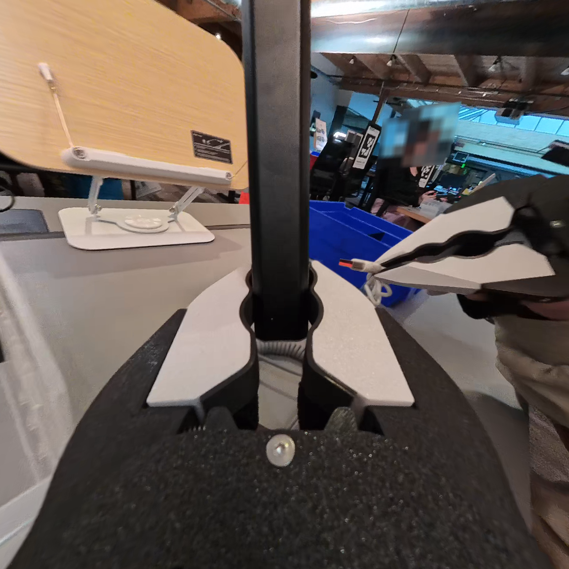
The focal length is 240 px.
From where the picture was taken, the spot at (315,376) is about 2.7 inches away.
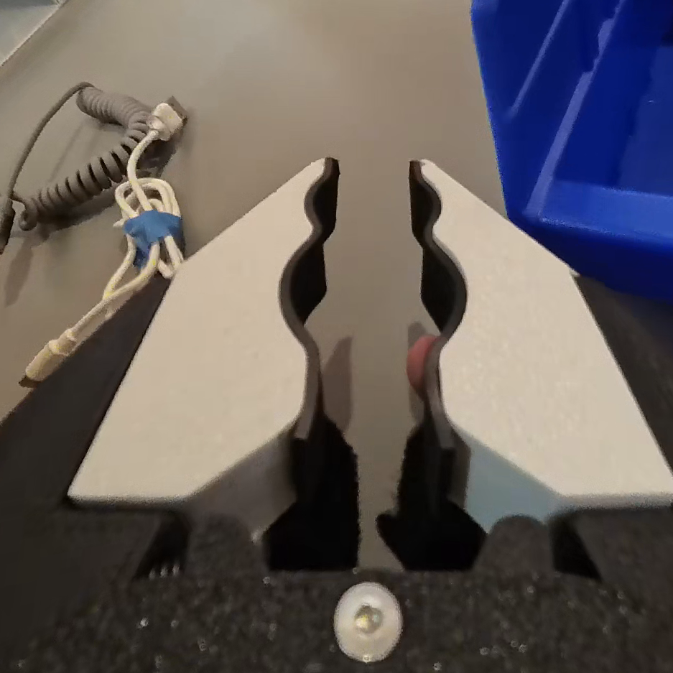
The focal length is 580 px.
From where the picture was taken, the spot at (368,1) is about 11.5 inches away.
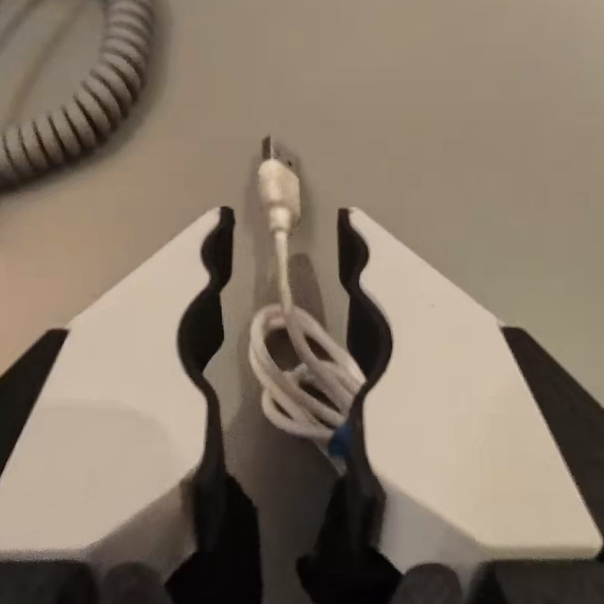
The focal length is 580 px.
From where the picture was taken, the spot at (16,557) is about 2.5 inches away.
